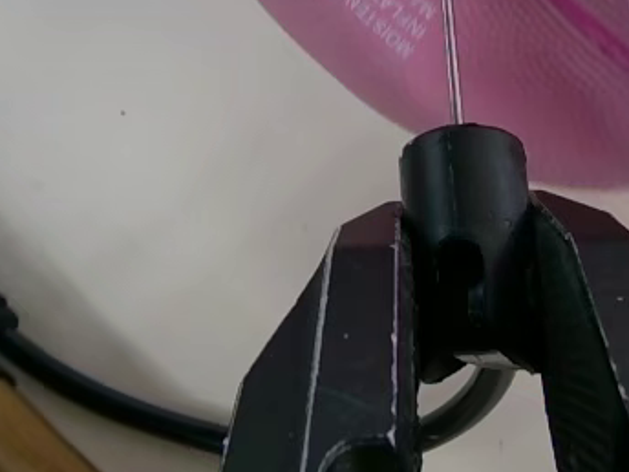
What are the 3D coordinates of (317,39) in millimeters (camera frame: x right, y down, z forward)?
(1, -38, 137)

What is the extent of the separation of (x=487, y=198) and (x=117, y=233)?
0.146 metres

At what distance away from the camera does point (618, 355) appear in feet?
0.202

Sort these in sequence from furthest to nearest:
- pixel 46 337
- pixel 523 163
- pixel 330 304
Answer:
pixel 46 337, pixel 523 163, pixel 330 304

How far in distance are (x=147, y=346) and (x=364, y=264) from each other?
0.133 m

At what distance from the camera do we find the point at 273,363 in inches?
2.67

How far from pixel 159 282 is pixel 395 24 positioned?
107 millimetres

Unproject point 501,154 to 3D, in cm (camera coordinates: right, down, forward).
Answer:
(2.5, -1.1, 9.2)

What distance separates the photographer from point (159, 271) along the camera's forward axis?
0.674ft

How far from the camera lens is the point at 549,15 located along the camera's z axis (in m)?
0.120

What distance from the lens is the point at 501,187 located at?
89 millimetres

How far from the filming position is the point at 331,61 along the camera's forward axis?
137mm

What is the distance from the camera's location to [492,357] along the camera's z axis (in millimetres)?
84

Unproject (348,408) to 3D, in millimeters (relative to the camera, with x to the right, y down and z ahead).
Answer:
(3, 15, 62)

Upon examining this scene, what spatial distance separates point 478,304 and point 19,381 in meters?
0.149

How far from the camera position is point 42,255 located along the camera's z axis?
21.2cm

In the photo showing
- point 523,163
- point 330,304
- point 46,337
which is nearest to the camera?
point 330,304

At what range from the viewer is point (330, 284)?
75mm

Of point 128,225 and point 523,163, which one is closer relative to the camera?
point 523,163

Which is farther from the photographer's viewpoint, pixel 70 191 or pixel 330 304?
pixel 70 191

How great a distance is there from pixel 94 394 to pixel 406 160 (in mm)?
123

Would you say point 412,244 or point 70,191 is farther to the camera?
point 70,191

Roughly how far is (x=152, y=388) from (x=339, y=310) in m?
0.135
